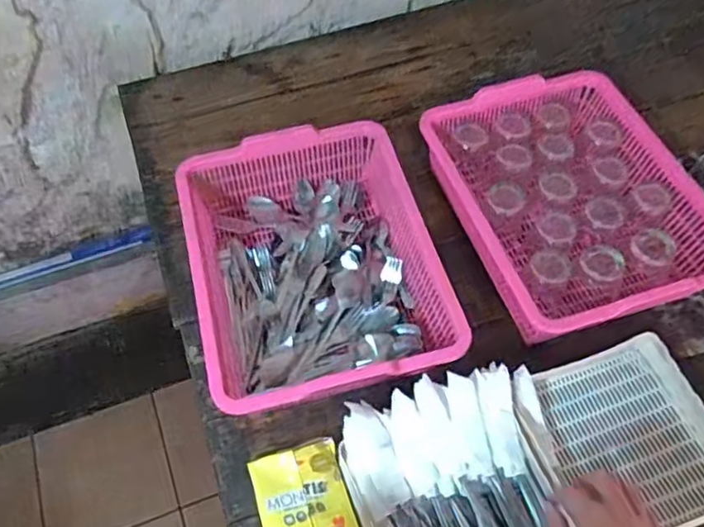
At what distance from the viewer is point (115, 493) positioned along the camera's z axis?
54.44 inches

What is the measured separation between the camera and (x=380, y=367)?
696 mm

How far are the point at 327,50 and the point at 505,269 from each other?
2.132 feet

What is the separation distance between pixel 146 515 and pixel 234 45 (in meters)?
1.05

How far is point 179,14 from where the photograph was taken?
3.624 ft

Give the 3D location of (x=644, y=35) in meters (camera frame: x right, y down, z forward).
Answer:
(0.586, -0.459, 1.253)

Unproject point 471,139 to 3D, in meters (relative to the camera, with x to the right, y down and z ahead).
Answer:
(0.176, -0.183, 0.901)

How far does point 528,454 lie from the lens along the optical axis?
70.8 centimetres

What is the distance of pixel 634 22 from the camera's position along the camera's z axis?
4.111ft

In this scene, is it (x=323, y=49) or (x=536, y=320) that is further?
(x=323, y=49)

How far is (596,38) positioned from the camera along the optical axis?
4.175 ft

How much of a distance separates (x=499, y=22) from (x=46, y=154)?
1.00 meters

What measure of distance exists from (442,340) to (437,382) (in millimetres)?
83

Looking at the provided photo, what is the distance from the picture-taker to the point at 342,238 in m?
0.89

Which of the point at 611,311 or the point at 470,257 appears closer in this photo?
the point at 611,311

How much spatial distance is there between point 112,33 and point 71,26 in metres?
0.07

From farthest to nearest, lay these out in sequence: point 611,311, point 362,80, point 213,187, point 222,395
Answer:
point 362,80, point 213,187, point 611,311, point 222,395

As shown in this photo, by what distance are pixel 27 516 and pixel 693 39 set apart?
174.5cm

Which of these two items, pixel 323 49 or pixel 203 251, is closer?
pixel 203 251

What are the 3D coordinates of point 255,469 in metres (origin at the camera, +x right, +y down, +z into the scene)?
(-0.117, 0.249, 0.721)

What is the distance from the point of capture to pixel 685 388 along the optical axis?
760 millimetres

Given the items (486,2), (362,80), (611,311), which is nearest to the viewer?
(611,311)

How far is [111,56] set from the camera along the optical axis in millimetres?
1113
